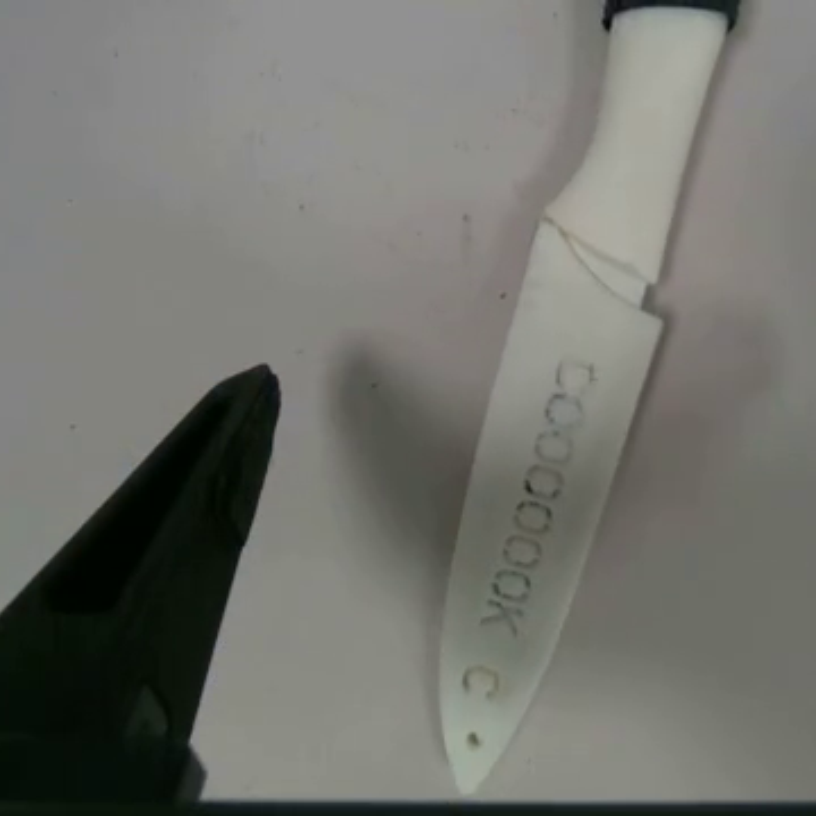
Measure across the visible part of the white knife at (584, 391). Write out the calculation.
Actual span ~ 2.5 cm
Opposite edges: (500, 369), (636, 406)
Span in the image = sqrt((636 - 500)**2 + (406 - 369)**2) = 141 px
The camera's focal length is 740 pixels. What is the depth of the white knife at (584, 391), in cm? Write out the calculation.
Distance from the camera = focal length * actual span / span in the image = 740 * 2.5 / 141 = 13.1 cm
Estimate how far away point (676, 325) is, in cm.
13.4
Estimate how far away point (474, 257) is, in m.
0.133
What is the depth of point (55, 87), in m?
0.132
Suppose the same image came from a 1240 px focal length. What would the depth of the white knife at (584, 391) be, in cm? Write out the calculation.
Distance from the camera = focal length * actual span / span in the image = 1240 * 2.5 / 141 = 22.0 cm
